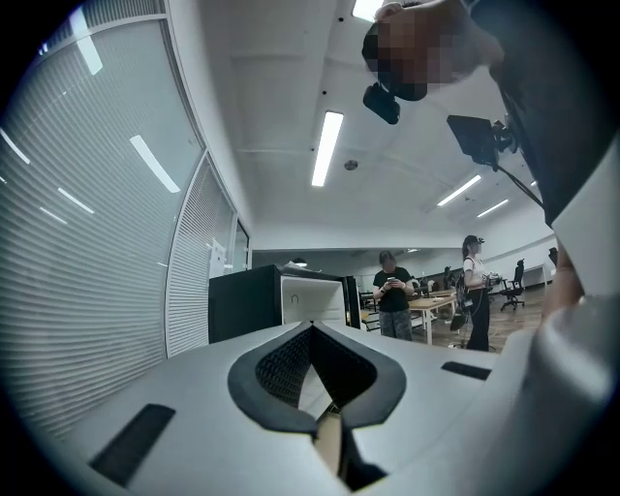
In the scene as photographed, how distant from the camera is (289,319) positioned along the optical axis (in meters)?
0.589

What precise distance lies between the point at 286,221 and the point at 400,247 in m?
3.010

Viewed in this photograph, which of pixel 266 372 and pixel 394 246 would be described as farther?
pixel 394 246

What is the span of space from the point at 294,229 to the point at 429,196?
4113mm

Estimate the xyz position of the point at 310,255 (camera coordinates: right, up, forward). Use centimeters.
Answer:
(1.5, -13.0, 446.4)

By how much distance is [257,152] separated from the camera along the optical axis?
2248 mm

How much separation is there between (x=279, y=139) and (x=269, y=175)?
2.637 feet

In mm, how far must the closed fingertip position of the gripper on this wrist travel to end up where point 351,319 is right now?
540

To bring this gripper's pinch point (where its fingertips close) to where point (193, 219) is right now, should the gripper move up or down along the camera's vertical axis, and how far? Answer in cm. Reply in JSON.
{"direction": "up", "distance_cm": 30.2}

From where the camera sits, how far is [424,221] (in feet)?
13.033

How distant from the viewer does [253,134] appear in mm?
1950

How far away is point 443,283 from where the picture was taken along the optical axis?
4130 millimetres

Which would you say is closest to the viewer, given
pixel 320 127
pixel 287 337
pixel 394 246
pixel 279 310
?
pixel 287 337

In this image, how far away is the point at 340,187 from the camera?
3.323m

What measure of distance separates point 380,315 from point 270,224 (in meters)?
2.695

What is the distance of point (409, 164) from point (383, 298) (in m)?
3.108

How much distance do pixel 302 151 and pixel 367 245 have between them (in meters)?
2.471

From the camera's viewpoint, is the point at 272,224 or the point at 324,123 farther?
the point at 272,224

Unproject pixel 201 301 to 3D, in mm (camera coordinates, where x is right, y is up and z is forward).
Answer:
(-890, -419, 1019)

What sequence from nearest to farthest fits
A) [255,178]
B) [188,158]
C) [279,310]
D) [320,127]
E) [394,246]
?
[279,310]
[188,158]
[320,127]
[255,178]
[394,246]

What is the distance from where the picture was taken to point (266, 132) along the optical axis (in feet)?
6.434

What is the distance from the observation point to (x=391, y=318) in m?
1.422

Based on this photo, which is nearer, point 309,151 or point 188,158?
point 188,158

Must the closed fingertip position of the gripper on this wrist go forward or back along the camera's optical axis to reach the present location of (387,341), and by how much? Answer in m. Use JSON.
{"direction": "back", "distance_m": 0.039}

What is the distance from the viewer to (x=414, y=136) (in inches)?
79.72

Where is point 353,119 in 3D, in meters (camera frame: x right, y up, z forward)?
(0.714, 2.181, 1.901)

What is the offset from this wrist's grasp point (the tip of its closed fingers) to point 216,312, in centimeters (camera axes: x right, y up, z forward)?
(-29.8, -13.8, 28.3)
